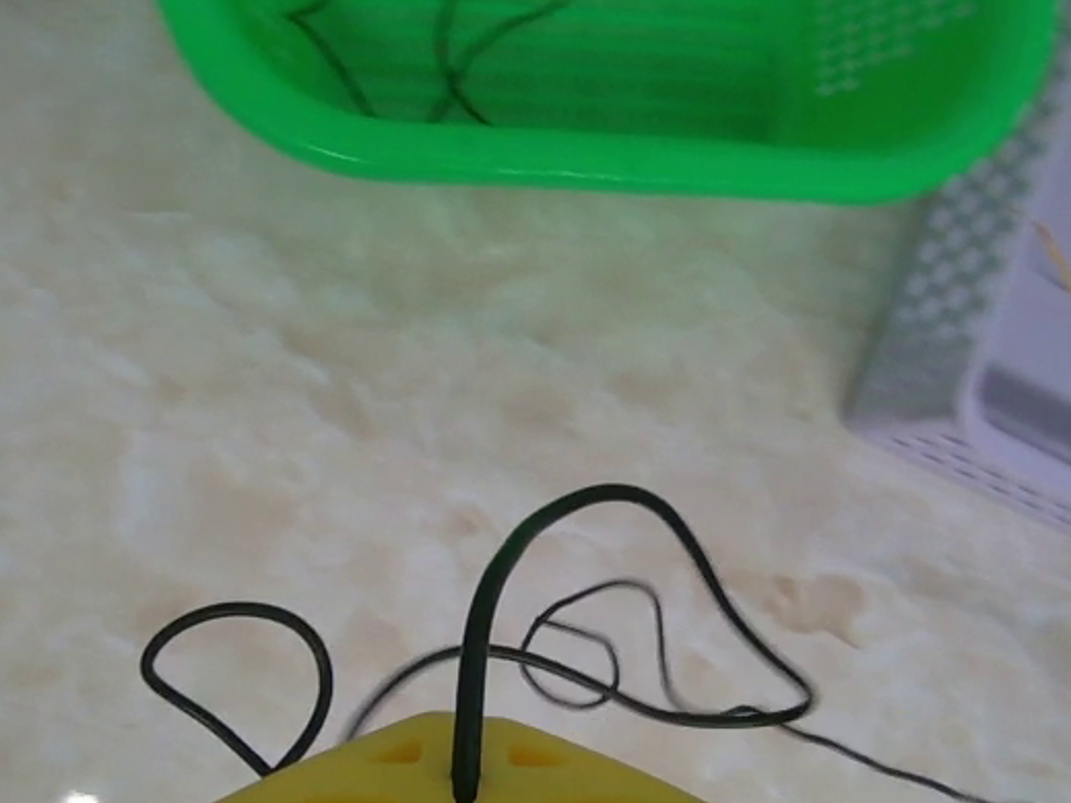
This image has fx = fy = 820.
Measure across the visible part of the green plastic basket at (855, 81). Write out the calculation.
Physical size ~ 24.5 cm
Edge pixels: (199, 80), (1039, 80)
Apparent size = 1039 - 199 = 840 px
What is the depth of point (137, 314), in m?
0.303
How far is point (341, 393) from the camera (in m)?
0.310
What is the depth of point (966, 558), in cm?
33.4
